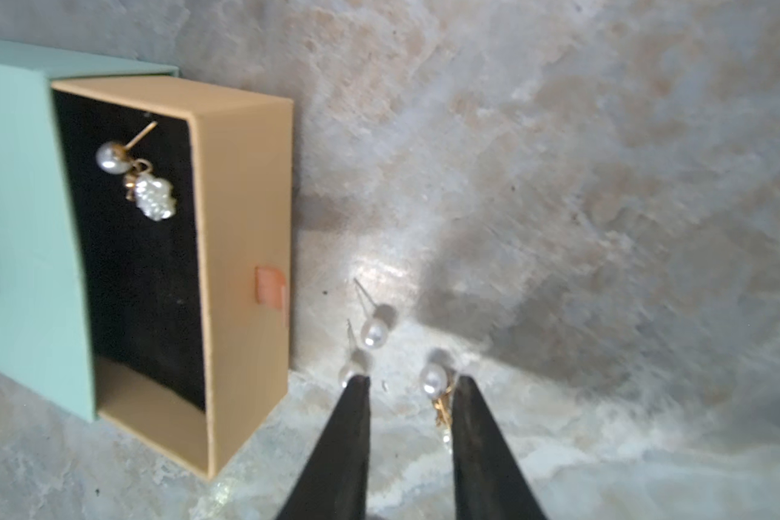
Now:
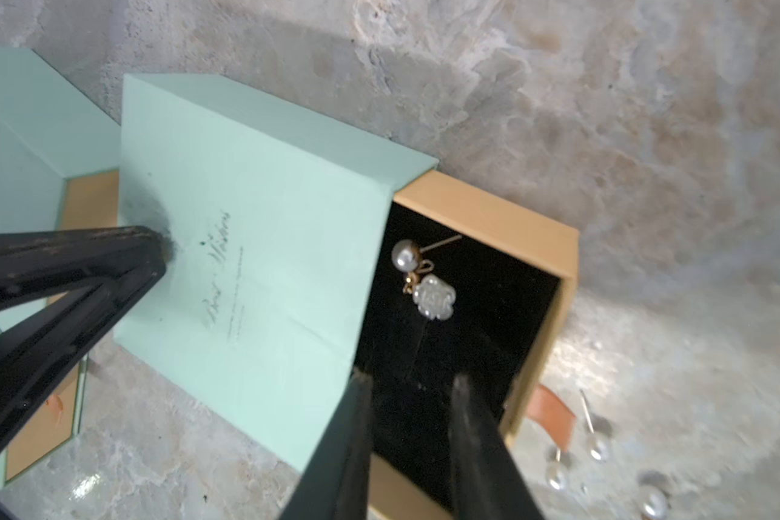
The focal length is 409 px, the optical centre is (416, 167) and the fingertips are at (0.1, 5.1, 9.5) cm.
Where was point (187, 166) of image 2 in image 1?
out of view
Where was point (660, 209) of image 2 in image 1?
[365, 58]
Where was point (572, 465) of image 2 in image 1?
[368, 363]
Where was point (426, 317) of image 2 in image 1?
[154, 220]
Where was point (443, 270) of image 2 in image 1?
[161, 167]
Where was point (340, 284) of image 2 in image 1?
[41, 194]
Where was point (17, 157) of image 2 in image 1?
out of view
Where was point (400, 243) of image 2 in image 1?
[105, 144]
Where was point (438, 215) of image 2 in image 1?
[104, 95]
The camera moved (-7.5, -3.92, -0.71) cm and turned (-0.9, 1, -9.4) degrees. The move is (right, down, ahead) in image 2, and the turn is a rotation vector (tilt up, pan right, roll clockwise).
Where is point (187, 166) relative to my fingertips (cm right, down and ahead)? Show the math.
Same point in image 1: out of view, so can't triangulate
Depth ≈ 12.0 cm
Right of the camera = (x − centre x) × depth / focal length = (187 − 416) × 12.0 / 409 = -6.7 cm
Down from the camera = (y − centre y) × depth / focal length = (166 − 167) × 12.0 / 409 = 0.0 cm
Offset = (right, down, depth) − fingertips = (-6.7, 0.0, 12.0) − (0.1, 5.1, 9.5) = (-6.8, -5.1, 2.5) cm
If I closed now, would that point be between the fingertips? no
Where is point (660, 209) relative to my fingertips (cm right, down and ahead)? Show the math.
Same point in image 1: (365, 58)
Lens distortion: small
Without the rotation = (365, 58) rotated by (0.9, -1, 9.4) degrees = (377, 43)
Shift in x = 377 − 660 = -283 px
Pixels from centre = 377 − 416 = -39 px
Depth = (focal length × move right − pixels from centre × move ahead) / shift = (409 × (-7.5) − (-39) × (-0.71)) / (-283) = (-3067.5 − 27.69) / (-283) = -3095.19 / (-283) = 10.9 cm
Right of the camera = (x − centre x) × depth / focal length = (660 − 416) × 10.9 / 409 = 6.5 cm
Down from the camera = (y − centre y) × depth / focal length = (209 − 167) × 10.9 / 409 = 1.1 cm
Offset = (right, down, depth) − fingertips = (6.5, 1.1, 10.9) − (0.1, 5.1, 9.5) = (6.4, -4.0, 1.4) cm
If I closed now, would that point be between the fingertips? no
